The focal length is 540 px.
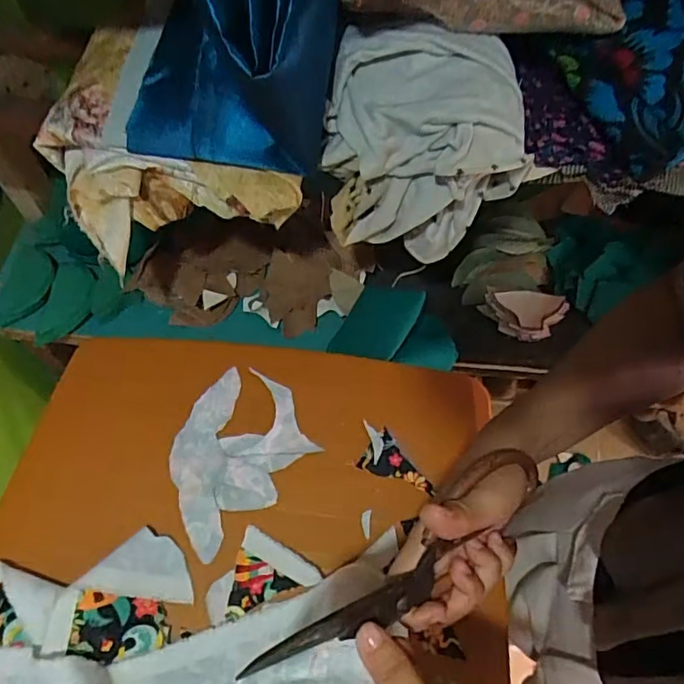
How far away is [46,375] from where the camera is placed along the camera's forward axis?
0.897m

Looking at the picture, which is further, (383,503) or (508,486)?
(383,503)

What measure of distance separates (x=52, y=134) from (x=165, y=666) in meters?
0.480

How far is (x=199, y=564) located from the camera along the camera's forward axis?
0.493 m

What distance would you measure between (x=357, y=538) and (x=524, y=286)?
42.7 centimetres

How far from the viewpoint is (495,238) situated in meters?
0.727

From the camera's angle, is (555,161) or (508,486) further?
(555,161)

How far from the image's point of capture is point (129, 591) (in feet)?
1.546

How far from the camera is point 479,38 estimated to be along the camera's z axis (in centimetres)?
48.1

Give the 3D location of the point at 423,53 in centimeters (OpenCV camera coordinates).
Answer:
(7.2, -25.4, 47.0)

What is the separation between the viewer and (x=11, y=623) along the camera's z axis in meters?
0.469

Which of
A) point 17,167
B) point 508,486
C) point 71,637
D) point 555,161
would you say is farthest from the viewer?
point 17,167

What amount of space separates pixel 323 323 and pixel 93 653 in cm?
44.2

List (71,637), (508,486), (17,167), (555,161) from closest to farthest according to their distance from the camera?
(508,486)
(71,637)
(555,161)
(17,167)

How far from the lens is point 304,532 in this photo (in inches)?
20.01

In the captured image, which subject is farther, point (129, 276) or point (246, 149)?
point (129, 276)

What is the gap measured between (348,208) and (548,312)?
0.319m

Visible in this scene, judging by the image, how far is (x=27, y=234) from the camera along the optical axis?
0.793 metres

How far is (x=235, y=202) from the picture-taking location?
0.521 metres

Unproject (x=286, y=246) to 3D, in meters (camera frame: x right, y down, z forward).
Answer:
(-0.079, -0.136, 0.762)

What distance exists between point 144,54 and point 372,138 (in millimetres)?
238

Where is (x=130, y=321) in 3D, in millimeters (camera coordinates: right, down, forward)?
(-285, -27, 720)

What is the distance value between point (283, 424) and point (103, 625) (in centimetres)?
23.3
